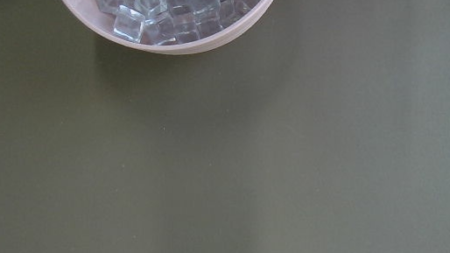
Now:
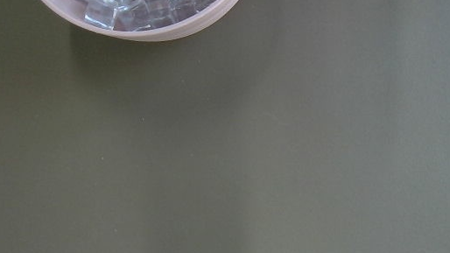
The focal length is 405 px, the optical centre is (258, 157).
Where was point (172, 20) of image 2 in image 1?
[197, 34]
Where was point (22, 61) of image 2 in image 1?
[48, 70]
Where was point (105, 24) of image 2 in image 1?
[132, 37]
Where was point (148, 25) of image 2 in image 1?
[173, 39]
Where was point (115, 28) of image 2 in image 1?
[141, 41]
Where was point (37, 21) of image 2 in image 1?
[63, 31]
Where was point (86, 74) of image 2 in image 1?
[109, 84]
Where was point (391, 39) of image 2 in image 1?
[408, 56]
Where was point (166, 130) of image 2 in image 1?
[186, 139]
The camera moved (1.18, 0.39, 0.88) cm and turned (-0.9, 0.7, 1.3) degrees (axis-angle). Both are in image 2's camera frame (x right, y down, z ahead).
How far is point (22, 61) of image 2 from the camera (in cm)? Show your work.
In image 1: (48, 70)
Lens distortion: small
Corrected for the turn = (48, 70) rotated by (0.9, -0.7, -1.3) degrees = (39, 68)
Disparity in x = 39 - 22 = 17 px
Pixels from centre = 39 - 258 = -219 px
Depth = (focal length × move right - pixels from centre × move ahead) / disparity = (405 × 1.18 - (-219) × 0.88) / 17 = (477.9 - (-192.72)) / 17 = 670.62 / 17 = 39.4 cm
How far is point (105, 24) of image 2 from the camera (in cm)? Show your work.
In image 1: (132, 37)
Lens distortion: small
Corrected for the turn = (132, 37) rotated by (0.9, -0.7, -1.3) degrees = (123, 33)
Disparity in x = 123 - 105 = 18 px
Pixels from centre = 123 - 258 = -135 px
Depth = (focal length × move right - pixels from centre × move ahead) / disparity = (405 × 1.18 - (-135) × 0.88) / 18 = (477.9 - (-118.8)) / 18 = 596.7 / 18 = 33.2 cm
